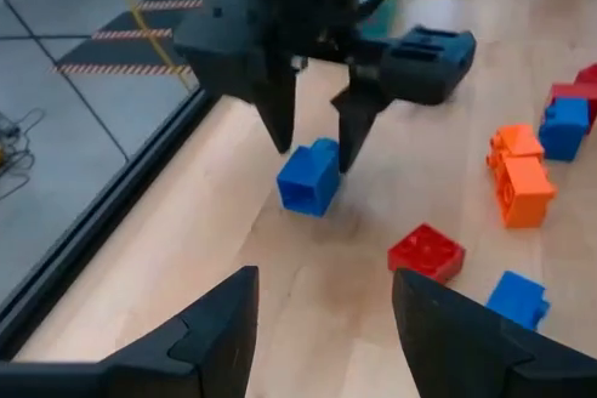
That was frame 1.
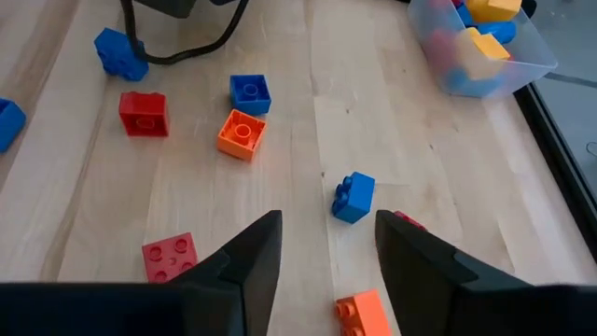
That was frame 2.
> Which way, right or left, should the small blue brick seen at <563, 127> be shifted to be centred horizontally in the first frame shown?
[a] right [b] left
[b]
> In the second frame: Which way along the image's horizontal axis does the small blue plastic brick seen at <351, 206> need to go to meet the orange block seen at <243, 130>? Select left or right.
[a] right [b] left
[b]
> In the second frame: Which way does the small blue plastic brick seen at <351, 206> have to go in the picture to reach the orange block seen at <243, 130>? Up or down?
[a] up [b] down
[a]
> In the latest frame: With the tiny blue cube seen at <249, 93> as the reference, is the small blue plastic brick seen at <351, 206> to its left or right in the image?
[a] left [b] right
[b]
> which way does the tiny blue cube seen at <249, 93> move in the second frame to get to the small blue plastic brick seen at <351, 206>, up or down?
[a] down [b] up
[a]
